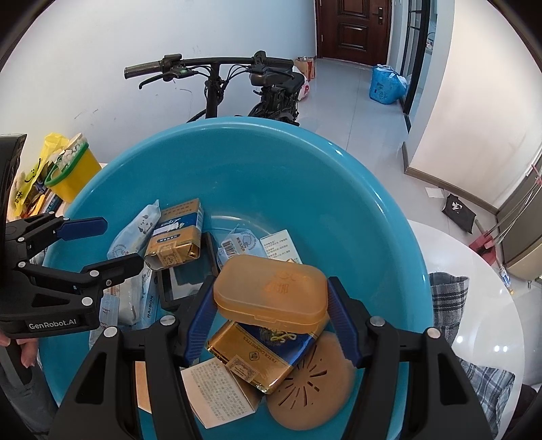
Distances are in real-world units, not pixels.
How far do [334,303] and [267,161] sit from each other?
0.443 ft

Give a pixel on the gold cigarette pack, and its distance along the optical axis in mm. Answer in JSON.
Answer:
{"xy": [264, 355], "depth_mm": 119}

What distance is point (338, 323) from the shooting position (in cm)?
8.6

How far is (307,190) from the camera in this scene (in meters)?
0.167

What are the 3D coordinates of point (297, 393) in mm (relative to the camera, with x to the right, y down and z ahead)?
(17, 107, 101)

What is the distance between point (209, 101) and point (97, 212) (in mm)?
483

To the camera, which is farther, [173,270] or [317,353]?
[173,270]

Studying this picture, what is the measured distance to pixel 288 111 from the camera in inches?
41.55

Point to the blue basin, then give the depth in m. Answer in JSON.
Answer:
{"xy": [339, 190], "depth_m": 0.143}

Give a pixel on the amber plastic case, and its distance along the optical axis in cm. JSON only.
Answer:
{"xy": [271, 291], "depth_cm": 10.4}

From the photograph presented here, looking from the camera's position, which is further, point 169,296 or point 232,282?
point 169,296

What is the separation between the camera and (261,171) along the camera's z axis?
19.0cm

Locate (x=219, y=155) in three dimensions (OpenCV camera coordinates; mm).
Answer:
(-51, -72, 200)

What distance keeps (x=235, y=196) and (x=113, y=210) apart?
0.152 metres

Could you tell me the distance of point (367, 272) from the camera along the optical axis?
119 millimetres

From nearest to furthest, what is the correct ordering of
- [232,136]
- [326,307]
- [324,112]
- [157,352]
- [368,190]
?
[157,352], [326,307], [368,190], [232,136], [324,112]

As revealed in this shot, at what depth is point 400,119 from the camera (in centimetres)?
152.0

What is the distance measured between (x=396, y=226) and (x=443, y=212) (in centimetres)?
137.3

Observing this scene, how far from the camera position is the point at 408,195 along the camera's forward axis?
1096mm

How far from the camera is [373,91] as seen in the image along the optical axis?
1.682 m
